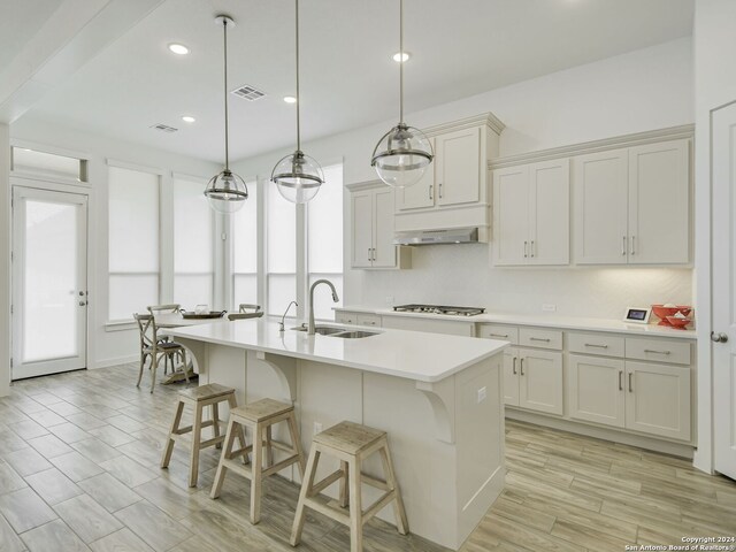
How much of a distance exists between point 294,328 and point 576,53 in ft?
11.5

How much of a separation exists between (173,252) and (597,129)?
6.25 metres

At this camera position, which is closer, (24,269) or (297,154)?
(297,154)

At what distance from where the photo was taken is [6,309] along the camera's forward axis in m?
4.61

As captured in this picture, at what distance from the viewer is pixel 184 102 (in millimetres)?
4777

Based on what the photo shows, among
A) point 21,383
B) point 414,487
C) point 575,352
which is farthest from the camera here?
point 21,383

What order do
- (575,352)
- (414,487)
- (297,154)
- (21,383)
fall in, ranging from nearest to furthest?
(414,487)
(297,154)
(575,352)
(21,383)

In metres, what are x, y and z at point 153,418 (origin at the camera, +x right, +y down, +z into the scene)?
(-2.09, 1.38, 3.97)

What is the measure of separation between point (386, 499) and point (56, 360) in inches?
219

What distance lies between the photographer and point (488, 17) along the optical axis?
3.15 m

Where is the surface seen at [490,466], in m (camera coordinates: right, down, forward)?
(0.73, 1.13, 2.43)

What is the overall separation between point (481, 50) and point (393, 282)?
9.13 feet

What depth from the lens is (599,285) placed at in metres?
3.84

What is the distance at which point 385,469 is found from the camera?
7.13 feet

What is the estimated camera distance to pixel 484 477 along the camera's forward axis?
2.36 m

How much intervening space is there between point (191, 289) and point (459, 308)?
4929 mm

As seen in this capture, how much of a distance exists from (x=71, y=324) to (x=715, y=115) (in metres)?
7.35

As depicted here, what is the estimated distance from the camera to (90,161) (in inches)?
229

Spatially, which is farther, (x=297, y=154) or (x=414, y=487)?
(x=297, y=154)

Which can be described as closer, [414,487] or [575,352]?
[414,487]

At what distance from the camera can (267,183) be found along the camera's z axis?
6.92m

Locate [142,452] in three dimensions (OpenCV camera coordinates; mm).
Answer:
(-1774, 1386, 3199)

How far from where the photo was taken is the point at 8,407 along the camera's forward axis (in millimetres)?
4258
